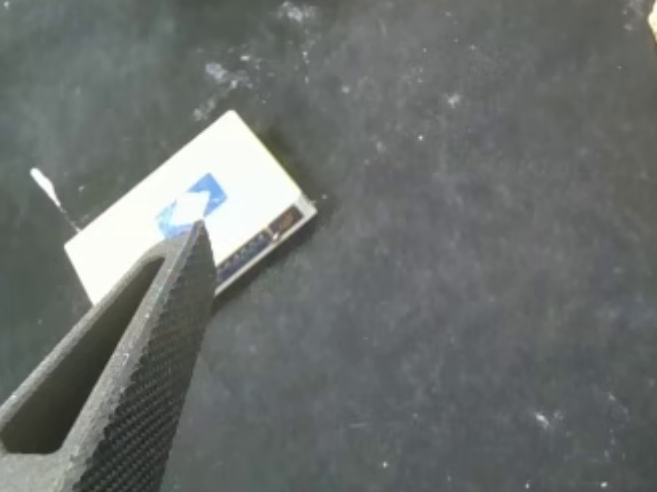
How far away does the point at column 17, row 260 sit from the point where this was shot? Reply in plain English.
The distance from the camera to the point at column 17, row 260 is 34.0 cm.

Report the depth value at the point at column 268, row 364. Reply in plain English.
The point at column 268, row 364 appears at a camera distance of 26.0 cm.

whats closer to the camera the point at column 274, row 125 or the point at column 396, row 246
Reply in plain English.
In the comparison between the point at column 274, row 125 and the point at column 396, row 246, the closer to the camera is the point at column 396, row 246.

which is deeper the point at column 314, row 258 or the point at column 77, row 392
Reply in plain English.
Between the point at column 314, row 258 and the point at column 77, row 392, the more distant from the lens is the point at column 314, row 258.

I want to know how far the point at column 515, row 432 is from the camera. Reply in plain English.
The distance between the lens and the point at column 515, row 432 is 21.1 cm.

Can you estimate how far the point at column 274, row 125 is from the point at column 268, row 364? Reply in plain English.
The straight-line distance between the point at column 268, row 364 and the point at column 274, row 125 is 11.7 cm.

